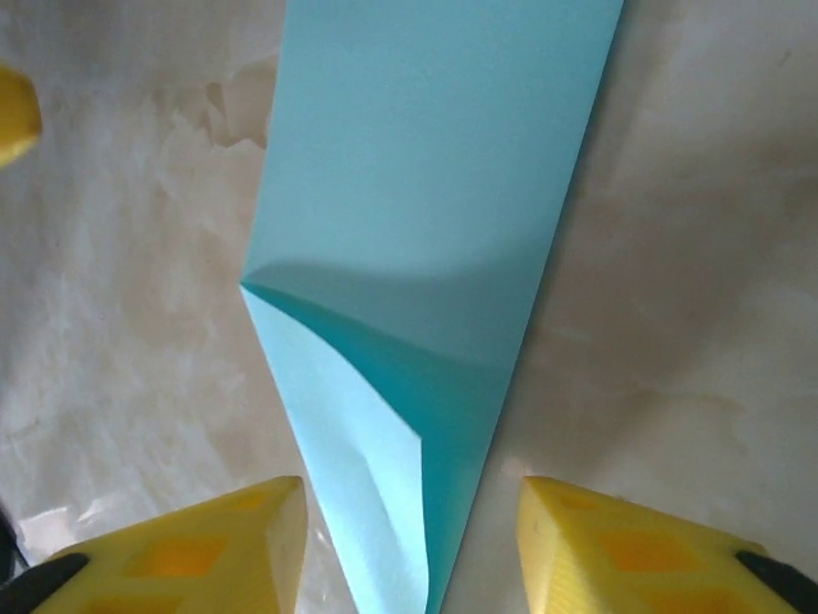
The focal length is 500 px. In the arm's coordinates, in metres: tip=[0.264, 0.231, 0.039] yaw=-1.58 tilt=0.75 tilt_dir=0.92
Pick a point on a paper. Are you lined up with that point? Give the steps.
Paper: pixel (430, 118)
Where the gripper would land, going straight down: (487, 461)
Error right in the picture ≈ -0.014 m
Error up in the picture ≈ 0.082 m
Picture right, in the arm's axes = (cos(yaw), sin(yaw)) = (cos(-1.58), sin(-1.58)) = (-0.009, -1.000)
Picture up, in the arm's axes = (-sin(yaw), cos(yaw)) = (1.000, -0.009)
Move = error right × picture right + error up × picture up = -0.014 × (-0.009, -1.000) + 0.082 × (1.000, -0.009) = (0.082, 0.013) m
Goal = tip + move = (0.264, 0.231) + (0.082, 0.013) = (0.346, 0.244) m
Distance to move = √(0.082² + 0.013²) = 0.083 m
Lined up (within 0.02 m)? 0.083 ≥ 0.02, so no
